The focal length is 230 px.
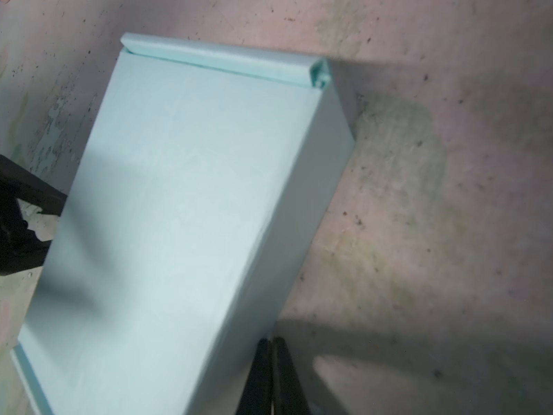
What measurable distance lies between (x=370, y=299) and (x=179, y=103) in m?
0.098

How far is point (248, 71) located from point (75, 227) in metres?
0.104

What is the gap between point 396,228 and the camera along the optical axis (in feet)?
0.281

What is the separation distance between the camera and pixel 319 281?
0.094 meters

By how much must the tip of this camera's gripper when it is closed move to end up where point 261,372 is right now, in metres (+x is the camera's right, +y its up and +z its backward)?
(-0.001, 0.003, 0.017)

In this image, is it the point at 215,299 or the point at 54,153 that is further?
the point at 54,153

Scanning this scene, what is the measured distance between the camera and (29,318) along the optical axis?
0.112 meters

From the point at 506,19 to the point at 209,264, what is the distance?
0.404 ft

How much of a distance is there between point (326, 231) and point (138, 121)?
0.090 m

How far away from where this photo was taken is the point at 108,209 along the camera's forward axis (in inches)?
3.87

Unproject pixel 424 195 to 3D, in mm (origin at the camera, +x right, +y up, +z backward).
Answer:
(52, 4, -84)

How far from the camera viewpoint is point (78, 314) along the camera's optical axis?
9.5 cm

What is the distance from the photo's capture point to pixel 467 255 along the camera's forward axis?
76 mm

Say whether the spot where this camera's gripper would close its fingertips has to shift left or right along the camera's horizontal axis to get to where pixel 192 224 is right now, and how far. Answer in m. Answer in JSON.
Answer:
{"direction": "left", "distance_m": 0.024}

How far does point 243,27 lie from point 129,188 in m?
0.103

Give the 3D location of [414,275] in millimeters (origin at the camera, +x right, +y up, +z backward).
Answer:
(47, -22, -81)

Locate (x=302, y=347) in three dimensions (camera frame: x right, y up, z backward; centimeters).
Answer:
(1.0, -5.3, -9.2)

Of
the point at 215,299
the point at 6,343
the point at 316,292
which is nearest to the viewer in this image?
the point at 215,299

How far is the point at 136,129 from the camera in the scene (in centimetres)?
9.9

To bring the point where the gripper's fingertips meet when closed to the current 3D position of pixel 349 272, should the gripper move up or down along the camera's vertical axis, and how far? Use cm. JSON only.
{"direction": "up", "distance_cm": 3.1}

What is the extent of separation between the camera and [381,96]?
95 mm

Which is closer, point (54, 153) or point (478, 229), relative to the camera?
point (478, 229)

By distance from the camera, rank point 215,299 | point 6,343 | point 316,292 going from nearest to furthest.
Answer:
1. point 215,299
2. point 316,292
3. point 6,343

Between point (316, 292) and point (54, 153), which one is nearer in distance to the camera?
point (316, 292)

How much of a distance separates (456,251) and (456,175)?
24mm

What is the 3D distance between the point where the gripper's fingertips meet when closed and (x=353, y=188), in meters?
0.070

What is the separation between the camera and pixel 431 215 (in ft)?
0.269
